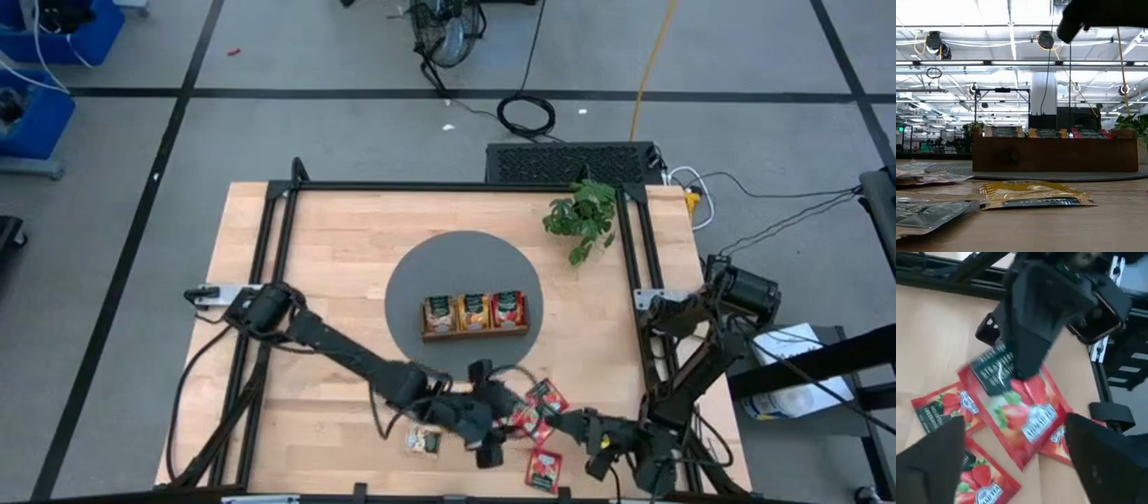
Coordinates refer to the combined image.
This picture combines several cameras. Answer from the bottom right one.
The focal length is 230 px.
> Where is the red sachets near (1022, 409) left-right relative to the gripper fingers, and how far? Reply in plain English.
For the fingers to line up with the red sachets near (1022, 409), the hand should shift 0.9 cm to the right.
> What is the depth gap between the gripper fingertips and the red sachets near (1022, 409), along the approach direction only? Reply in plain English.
The approach depth from the fingertips to the red sachets near (1022, 409) is about 3.5 cm.
